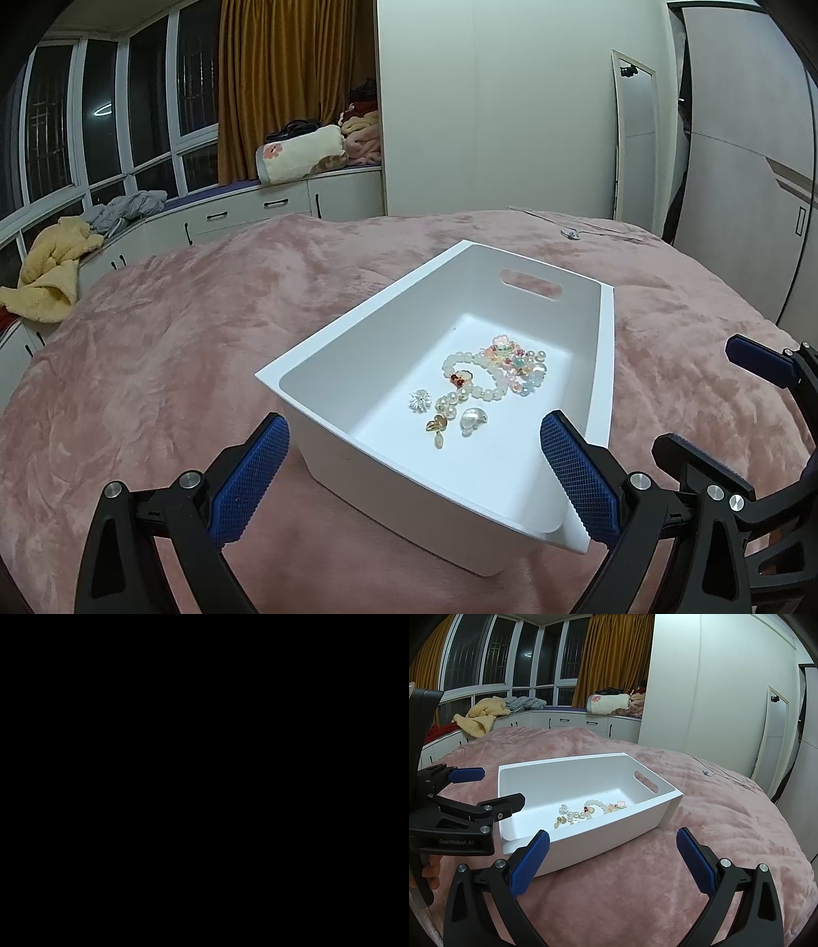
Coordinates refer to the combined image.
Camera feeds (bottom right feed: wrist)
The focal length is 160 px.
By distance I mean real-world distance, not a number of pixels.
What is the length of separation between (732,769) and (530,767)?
1.581 metres

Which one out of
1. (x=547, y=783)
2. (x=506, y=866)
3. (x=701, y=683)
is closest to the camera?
(x=506, y=866)

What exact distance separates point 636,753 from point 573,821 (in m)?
0.460

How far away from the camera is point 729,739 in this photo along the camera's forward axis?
3.508 ft

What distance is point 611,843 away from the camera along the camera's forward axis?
232 mm

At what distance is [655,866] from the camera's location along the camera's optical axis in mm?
232

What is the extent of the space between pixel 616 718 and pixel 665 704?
1.941 ft

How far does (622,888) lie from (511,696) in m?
2.742

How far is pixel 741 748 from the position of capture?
1.067m

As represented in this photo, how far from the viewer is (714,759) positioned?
3.910 feet

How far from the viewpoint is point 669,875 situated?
219 millimetres

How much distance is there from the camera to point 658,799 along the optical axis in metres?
0.238

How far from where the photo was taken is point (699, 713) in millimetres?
1045

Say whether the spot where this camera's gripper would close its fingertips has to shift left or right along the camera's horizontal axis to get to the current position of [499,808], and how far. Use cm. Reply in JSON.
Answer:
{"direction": "left", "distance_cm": 9.6}

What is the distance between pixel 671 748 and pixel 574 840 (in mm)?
1243

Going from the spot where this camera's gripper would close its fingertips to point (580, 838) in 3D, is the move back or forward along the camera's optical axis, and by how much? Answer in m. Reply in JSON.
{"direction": "forward", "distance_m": 0.044}

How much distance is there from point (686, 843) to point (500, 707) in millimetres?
1907

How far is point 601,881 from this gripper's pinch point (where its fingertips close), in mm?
127

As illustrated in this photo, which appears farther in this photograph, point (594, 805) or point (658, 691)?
point (658, 691)

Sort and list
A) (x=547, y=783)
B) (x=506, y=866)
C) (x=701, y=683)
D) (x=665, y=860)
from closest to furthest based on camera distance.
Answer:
(x=506, y=866) → (x=665, y=860) → (x=547, y=783) → (x=701, y=683)

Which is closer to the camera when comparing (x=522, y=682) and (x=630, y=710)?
(x=630, y=710)

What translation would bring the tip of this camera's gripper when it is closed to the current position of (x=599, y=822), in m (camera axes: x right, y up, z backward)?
(-0.016, -0.007, -0.044)

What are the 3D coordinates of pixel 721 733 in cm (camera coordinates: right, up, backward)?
(92.9, 43.7, -107.0)

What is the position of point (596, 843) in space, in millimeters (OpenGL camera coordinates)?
(-23, -83, -209)

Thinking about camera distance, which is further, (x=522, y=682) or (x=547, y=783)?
(x=522, y=682)

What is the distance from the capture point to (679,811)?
1.189ft

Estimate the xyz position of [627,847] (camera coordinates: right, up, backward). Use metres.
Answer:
(0.024, -0.111, -0.262)
